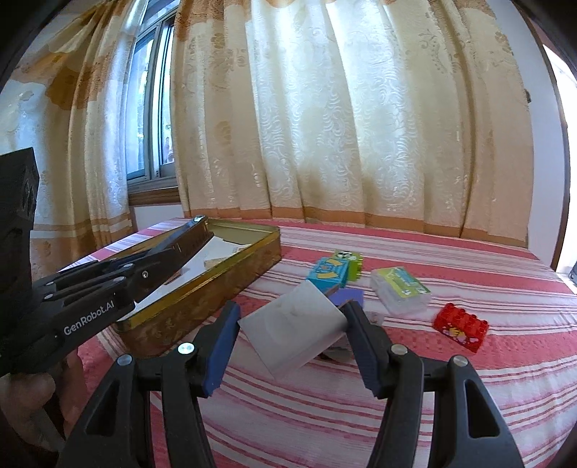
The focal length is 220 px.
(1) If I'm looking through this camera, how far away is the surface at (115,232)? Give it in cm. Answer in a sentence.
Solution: Looking through the camera, the surface at (115,232) is about 78.3 cm away.
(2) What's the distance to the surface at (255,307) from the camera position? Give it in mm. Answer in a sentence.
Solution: The camera is separated from the surface at (255,307) by 251 mm.
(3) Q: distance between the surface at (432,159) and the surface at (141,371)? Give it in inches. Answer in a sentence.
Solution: Measured in 3D, the distance from the surface at (432,159) to the surface at (141,371) is 23.1 in.
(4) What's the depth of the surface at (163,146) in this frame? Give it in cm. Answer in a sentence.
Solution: The surface at (163,146) lies at roughly 85.9 cm from the camera.
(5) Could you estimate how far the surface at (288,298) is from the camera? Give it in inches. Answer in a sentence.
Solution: The camera sees the surface at (288,298) at a depth of 4.6 in.
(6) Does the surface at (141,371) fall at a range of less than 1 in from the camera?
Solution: No
